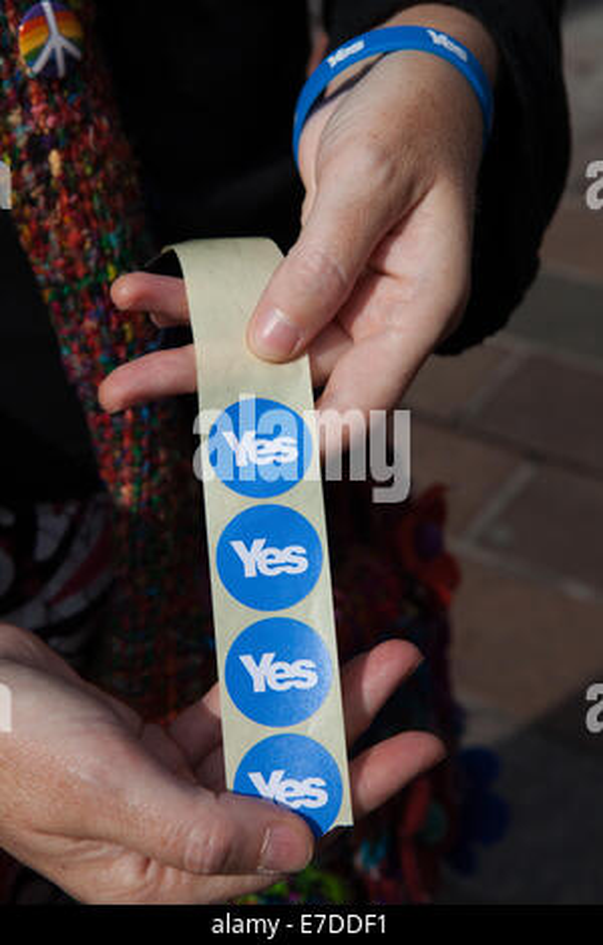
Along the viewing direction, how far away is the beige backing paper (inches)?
23.8
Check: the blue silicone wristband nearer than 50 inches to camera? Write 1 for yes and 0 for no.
1
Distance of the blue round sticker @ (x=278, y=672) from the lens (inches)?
23.7
